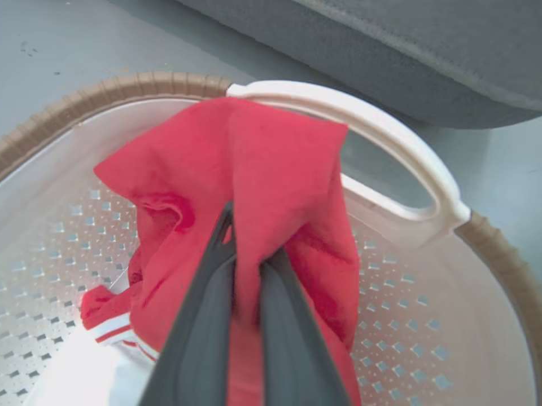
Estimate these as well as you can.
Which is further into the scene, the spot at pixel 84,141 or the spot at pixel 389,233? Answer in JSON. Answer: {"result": "spot at pixel 389,233"}
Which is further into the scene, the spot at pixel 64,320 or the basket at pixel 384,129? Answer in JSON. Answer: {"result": "spot at pixel 64,320"}
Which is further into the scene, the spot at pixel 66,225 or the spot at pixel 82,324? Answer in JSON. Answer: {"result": "spot at pixel 82,324"}
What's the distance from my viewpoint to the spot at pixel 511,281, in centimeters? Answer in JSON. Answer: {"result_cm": 12}
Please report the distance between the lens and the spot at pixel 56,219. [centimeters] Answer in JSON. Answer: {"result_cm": 12}
